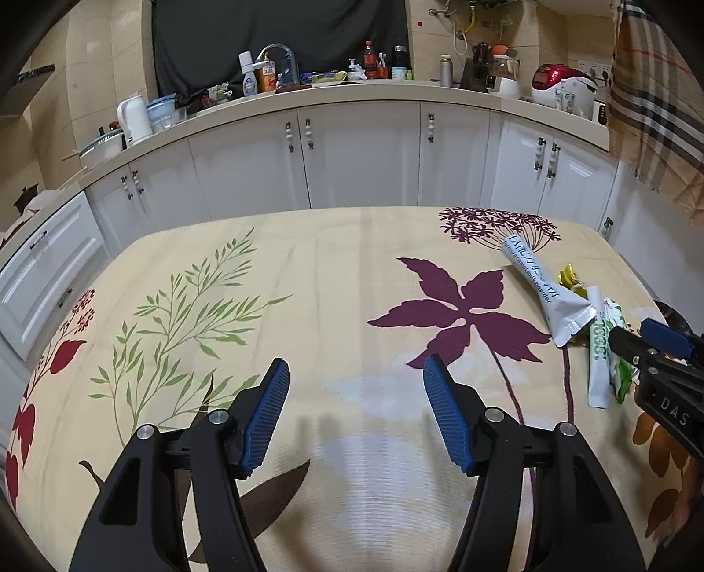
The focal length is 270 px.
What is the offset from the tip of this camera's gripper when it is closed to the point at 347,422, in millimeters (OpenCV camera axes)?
(-4, 35, 6)

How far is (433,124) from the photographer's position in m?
0.808

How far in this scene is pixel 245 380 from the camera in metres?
0.158

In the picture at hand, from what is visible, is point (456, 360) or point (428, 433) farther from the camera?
point (456, 360)

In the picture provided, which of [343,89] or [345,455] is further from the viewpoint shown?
[343,89]

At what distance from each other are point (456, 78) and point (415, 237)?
1.420 meters

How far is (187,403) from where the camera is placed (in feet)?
0.471

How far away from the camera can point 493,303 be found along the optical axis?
7.66 inches

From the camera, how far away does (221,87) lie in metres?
1.008

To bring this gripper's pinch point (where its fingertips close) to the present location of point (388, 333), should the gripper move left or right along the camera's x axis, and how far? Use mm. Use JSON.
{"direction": "right", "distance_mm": 22}

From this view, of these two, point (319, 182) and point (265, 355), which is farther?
point (319, 182)

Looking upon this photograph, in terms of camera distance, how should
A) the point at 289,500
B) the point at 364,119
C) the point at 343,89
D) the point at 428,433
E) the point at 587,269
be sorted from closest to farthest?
the point at 289,500 → the point at 428,433 → the point at 587,269 → the point at 343,89 → the point at 364,119

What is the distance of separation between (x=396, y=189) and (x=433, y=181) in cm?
15.5

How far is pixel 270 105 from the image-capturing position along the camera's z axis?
0.717m

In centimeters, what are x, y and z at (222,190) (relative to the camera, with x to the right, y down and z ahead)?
(-52.7, -41.2, 91.6)

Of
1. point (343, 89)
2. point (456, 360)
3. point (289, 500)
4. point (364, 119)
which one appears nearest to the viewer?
point (289, 500)

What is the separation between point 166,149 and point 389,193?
93.4 cm

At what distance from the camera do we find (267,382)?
95mm

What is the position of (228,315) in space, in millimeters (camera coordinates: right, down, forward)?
(-104, 16, 202)

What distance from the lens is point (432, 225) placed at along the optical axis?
28.3 centimetres

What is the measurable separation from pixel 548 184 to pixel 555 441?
0.909 meters

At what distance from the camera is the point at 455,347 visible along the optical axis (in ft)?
0.551

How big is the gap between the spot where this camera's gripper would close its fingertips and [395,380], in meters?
0.037

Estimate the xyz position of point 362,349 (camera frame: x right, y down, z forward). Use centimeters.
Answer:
(0.4, 3.5, 17.3)

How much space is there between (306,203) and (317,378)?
95.9 cm

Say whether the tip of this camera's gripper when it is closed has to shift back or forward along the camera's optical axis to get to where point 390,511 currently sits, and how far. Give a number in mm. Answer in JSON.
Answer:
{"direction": "back", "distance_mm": 32}

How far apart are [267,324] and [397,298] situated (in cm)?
10.0
